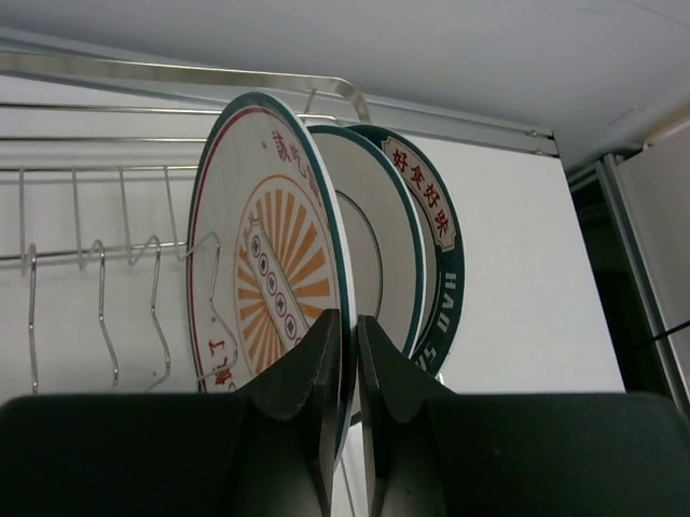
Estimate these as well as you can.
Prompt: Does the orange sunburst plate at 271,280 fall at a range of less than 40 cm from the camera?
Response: yep

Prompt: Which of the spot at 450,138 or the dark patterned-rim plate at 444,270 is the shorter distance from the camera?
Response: Going with the dark patterned-rim plate at 444,270.

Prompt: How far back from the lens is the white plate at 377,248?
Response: About 22.8 cm.

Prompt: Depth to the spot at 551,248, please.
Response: Looks like 48.8 cm.

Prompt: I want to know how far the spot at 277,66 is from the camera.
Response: It's 42.9 cm away.

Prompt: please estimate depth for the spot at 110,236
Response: That's 31.1 cm.

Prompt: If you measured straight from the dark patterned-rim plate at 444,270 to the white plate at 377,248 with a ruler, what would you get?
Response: ~3.7 cm

